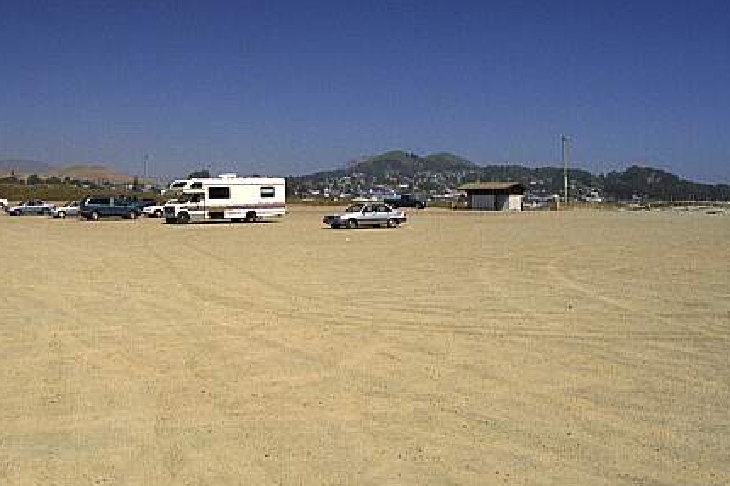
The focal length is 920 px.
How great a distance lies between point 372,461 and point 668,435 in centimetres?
275

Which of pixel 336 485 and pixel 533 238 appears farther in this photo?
pixel 533 238

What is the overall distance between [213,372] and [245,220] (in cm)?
4557

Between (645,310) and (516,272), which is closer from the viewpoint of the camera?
(645,310)

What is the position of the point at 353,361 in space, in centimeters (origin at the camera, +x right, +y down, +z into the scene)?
(-14, 149, 1163)

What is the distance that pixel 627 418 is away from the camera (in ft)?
29.1

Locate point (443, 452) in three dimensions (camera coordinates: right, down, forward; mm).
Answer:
(659, 1755, 7730)

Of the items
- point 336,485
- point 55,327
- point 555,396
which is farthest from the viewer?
point 55,327

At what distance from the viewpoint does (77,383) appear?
33.9 ft

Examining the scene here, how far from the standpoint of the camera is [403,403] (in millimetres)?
9416

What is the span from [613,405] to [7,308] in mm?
11430

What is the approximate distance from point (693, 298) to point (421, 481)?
1207 cm

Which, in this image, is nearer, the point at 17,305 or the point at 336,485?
the point at 336,485

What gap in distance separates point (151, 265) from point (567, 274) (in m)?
11.3

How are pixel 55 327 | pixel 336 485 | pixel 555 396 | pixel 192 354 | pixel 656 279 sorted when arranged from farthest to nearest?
1. pixel 656 279
2. pixel 55 327
3. pixel 192 354
4. pixel 555 396
5. pixel 336 485

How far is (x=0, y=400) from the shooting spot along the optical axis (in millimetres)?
9465

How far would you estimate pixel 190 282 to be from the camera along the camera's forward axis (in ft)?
69.0

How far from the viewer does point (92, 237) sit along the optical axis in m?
41.5

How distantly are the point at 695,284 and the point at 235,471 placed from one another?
594 inches

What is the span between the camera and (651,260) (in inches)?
1037

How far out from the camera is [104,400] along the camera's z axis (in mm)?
9542

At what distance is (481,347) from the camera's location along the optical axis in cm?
1258

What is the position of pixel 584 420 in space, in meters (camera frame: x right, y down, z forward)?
(2.07, 1.67, 8.78)
